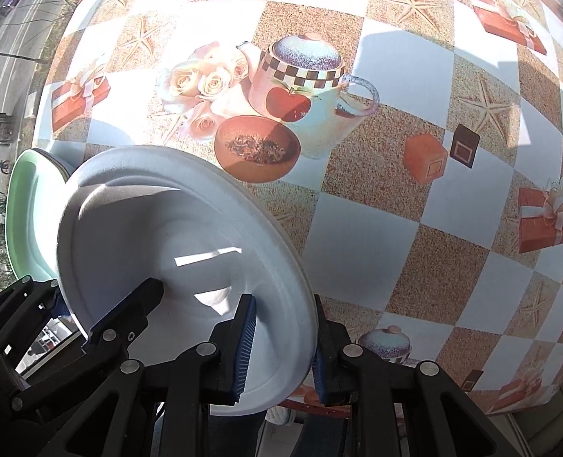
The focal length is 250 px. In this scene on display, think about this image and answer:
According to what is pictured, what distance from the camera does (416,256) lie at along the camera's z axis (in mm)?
130

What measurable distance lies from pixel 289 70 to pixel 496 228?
15.4 centimetres

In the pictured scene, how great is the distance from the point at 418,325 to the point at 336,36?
0.594ft

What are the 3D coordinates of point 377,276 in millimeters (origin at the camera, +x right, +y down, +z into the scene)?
(55, 27, 136)

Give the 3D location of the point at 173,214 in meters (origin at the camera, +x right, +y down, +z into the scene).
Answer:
(-0.051, -0.007, 0.113)

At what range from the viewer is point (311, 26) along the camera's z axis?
0.360 ft

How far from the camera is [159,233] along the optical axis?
0.394 feet

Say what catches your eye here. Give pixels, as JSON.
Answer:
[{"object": "green plate", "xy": [28, 207]}]

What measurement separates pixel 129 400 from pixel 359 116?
150mm

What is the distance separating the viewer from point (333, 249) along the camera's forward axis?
0.448 ft

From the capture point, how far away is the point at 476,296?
12.7 cm

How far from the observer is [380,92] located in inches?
4.46

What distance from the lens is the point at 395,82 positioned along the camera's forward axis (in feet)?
0.362

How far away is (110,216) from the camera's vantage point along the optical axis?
0.107 m

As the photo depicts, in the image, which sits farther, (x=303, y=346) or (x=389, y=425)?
(x=303, y=346)

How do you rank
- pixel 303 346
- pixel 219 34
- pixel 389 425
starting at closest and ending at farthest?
pixel 389 425 < pixel 303 346 < pixel 219 34

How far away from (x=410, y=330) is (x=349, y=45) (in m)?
0.176
